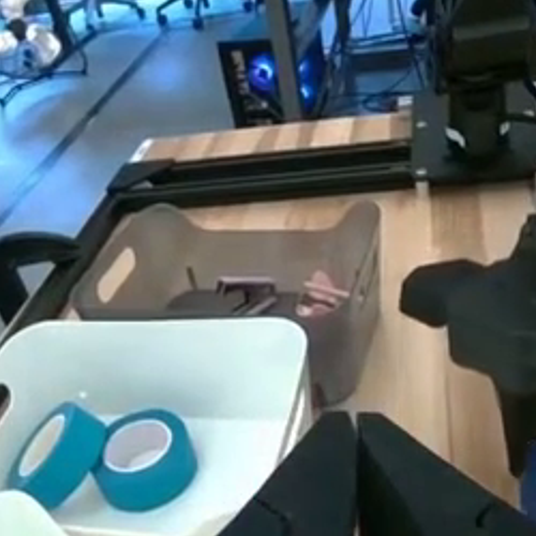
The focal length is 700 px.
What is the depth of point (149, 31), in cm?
456.2
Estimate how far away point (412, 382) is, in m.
0.459
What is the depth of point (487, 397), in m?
0.437
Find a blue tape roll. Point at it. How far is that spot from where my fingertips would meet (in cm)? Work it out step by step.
Where the fingertips would meet: pixel (356, 441), depth ≈ 11.0 cm
Blue tape roll: pixel (146, 470), depth ≈ 39.5 cm
Forward = object depth - fingertip depth = 39.5 - 11.0 = 28.5 cm
Right of the fingertips ≈ -9.2 cm
Down from the fingertips ≈ 6.6 cm
Total distance = sqrt(forward^2 + right^2 + down^2) = sqrt(28.5^2 + (-9.2)^2 + 6.6^2) = 30.7 cm
